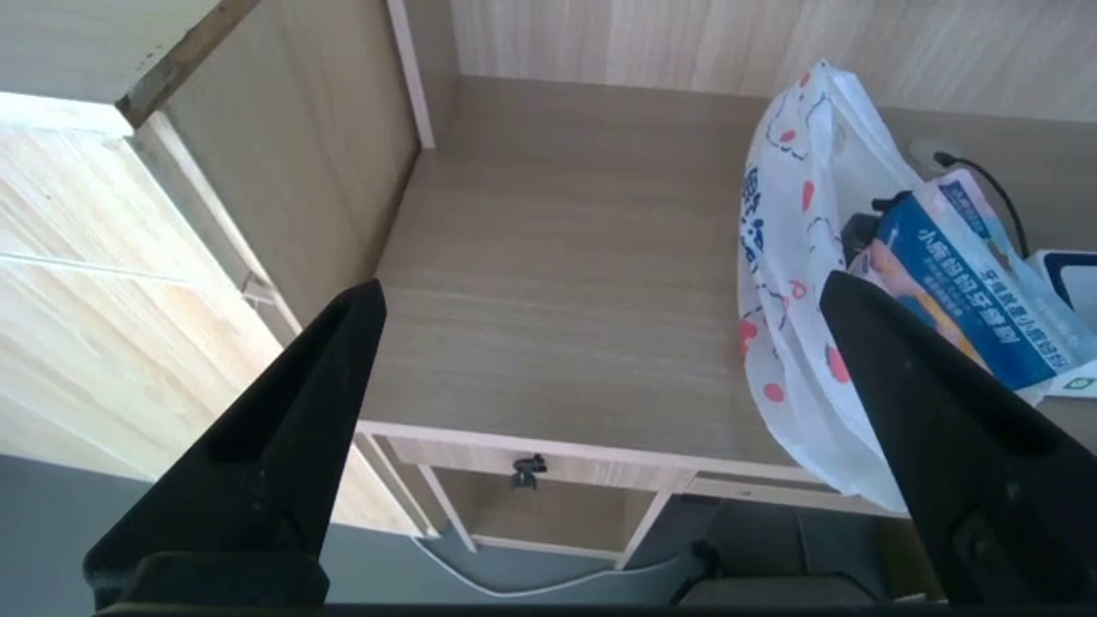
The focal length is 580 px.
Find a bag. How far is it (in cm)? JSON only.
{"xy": [825, 161], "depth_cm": 42.4}
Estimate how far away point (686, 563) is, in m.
1.021
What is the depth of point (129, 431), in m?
0.719
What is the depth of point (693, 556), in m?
1.026
